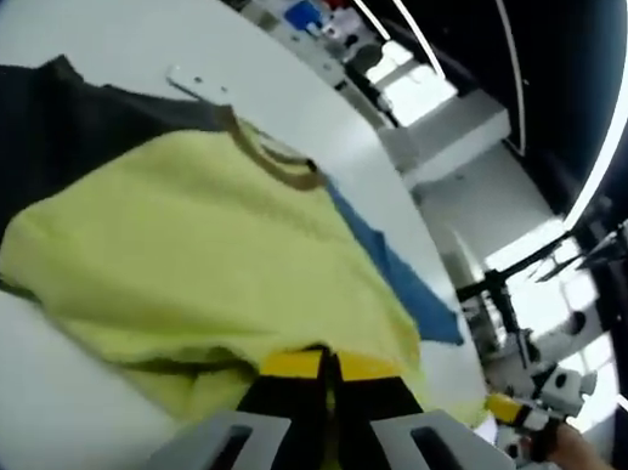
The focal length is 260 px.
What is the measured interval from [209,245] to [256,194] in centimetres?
6.1

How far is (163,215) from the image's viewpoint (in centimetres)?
11.6

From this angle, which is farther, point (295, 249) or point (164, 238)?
point (295, 249)

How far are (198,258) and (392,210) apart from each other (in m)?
0.440

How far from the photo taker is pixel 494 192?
3.800 metres

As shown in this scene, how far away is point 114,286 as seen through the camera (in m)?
0.080

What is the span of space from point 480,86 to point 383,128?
9.844 ft

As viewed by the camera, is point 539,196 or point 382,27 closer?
point 539,196

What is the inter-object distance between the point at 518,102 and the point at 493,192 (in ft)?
5.896

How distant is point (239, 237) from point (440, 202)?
16.319 ft

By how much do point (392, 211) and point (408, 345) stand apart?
1.010 feet

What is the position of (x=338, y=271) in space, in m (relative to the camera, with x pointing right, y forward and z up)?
(0.021, 0.218, -0.031)

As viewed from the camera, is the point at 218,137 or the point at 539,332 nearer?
the point at 218,137

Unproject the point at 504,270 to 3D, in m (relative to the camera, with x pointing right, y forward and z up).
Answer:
(0.660, 0.709, -0.120)

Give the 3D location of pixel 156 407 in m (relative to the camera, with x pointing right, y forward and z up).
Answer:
(-0.062, 0.068, -0.065)

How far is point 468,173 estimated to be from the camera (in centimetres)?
421.8

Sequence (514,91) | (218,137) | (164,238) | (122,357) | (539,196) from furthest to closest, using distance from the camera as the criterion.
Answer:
(539,196), (514,91), (218,137), (164,238), (122,357)

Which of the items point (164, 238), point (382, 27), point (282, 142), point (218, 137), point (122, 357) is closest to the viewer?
point (122, 357)

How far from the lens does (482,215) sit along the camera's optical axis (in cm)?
386.1

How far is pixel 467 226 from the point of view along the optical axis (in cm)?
400.4

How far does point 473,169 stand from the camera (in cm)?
416.8

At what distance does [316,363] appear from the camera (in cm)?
9.1

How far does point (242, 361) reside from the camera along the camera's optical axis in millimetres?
108
